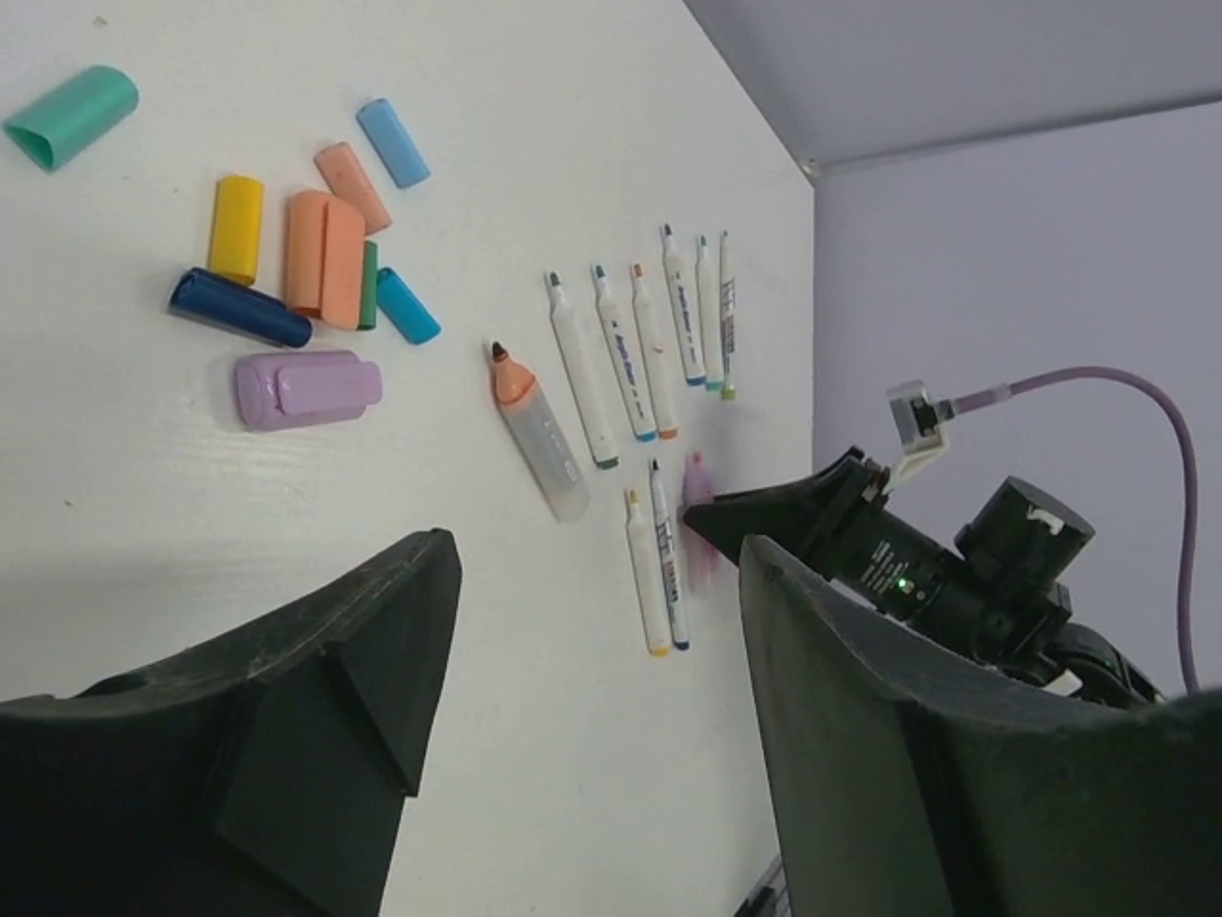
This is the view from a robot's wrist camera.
Next, the distance between the light blue cap located at (379, 123) and the yellow cap located at (239, 195). (in metres) 0.071
What depth does the camera see the purple pen cap located at (287, 390) at, in metres? 0.225
To pick up the yellow cap located at (239, 195), how wide is it across, in metres? 0.013
Ignore everything else; how wide is the purple pen cap located at (287, 390), in metres? 0.023
